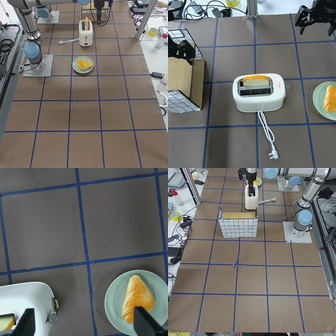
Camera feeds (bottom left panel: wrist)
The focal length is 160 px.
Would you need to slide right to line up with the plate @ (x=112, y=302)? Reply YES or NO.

YES

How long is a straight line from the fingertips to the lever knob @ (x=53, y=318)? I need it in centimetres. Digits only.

23.0

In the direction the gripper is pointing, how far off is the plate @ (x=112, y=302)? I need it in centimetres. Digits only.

32.7

